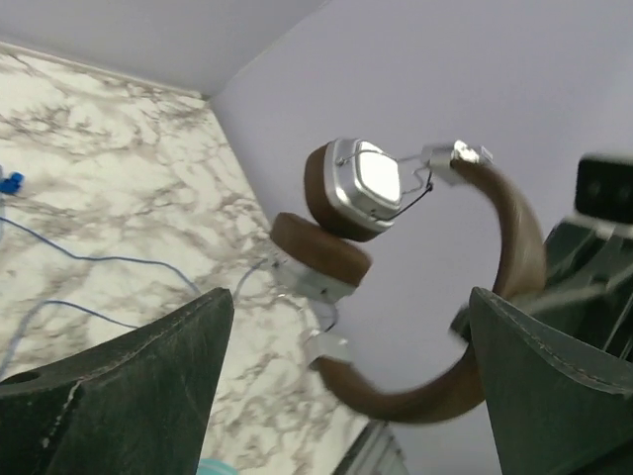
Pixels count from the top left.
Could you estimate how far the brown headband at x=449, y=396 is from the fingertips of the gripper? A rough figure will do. 0.07 meters
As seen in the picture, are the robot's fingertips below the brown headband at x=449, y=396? no
